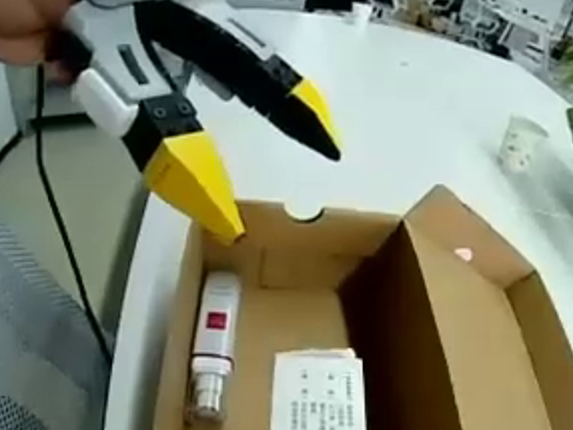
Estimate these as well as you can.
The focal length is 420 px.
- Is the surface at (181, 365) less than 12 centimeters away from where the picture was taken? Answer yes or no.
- No.
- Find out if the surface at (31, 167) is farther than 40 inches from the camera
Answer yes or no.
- Yes.
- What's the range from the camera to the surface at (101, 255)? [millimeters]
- It's 1448 millimeters away.
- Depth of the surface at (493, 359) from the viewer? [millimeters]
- 257 millimeters.
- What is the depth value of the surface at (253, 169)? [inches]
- Around 19.8 inches.
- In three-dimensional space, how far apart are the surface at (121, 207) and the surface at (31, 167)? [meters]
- roughly 0.684 meters
